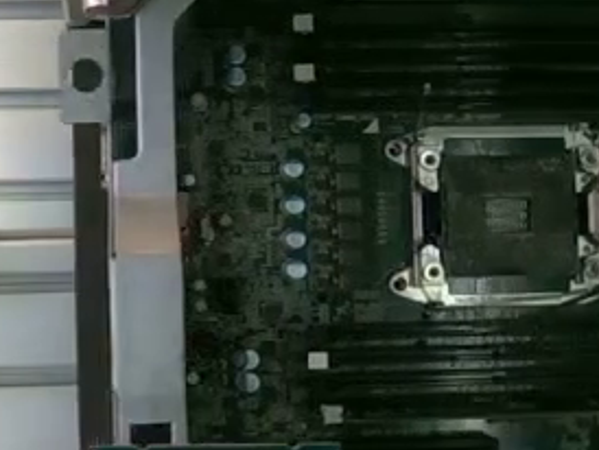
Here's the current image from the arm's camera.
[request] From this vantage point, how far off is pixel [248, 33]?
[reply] about 366 mm
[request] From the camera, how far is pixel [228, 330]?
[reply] about 355 mm
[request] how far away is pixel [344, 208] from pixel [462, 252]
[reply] about 54 mm
